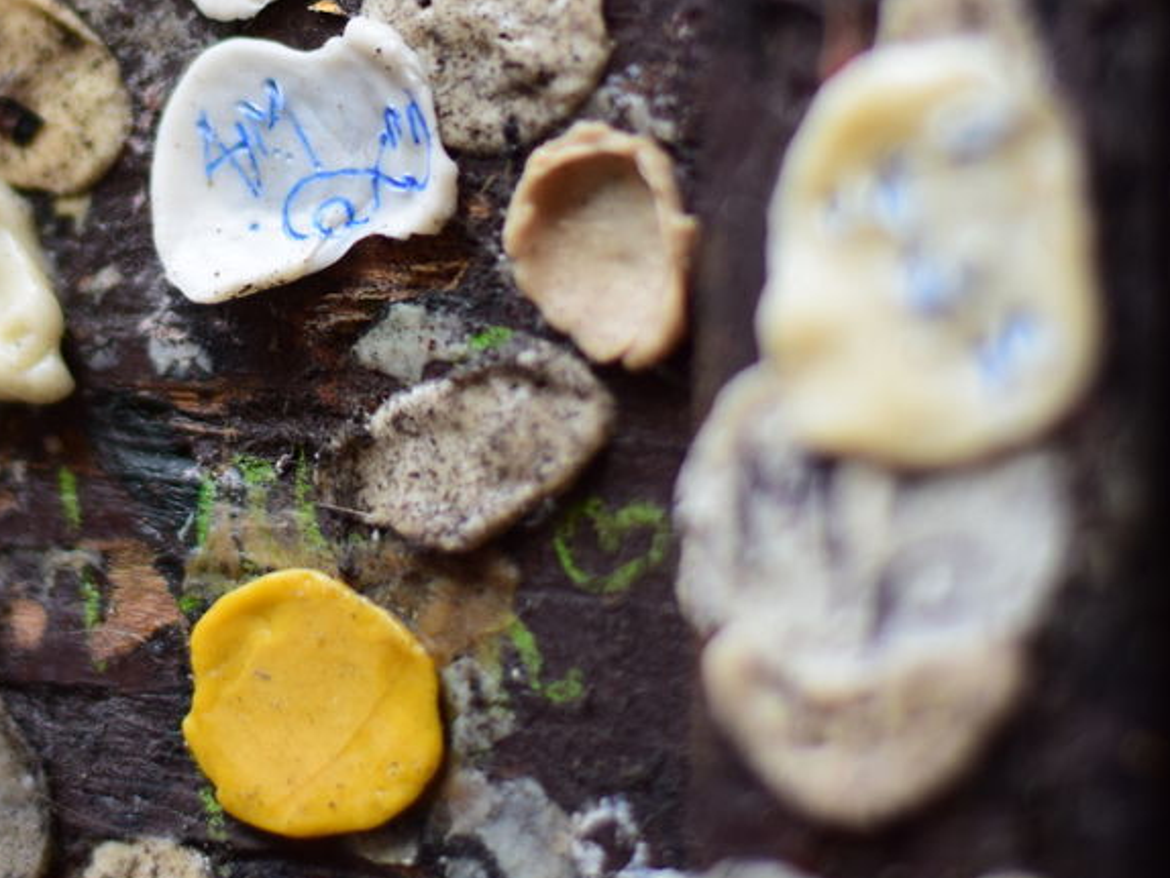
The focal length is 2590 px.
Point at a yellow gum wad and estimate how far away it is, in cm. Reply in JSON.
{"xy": [310, 707], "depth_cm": 23.4}
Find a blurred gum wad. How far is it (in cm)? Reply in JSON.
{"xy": [934, 245], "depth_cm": 18.8}
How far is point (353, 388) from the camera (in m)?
0.238
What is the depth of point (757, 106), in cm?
19.9
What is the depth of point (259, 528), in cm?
24.1
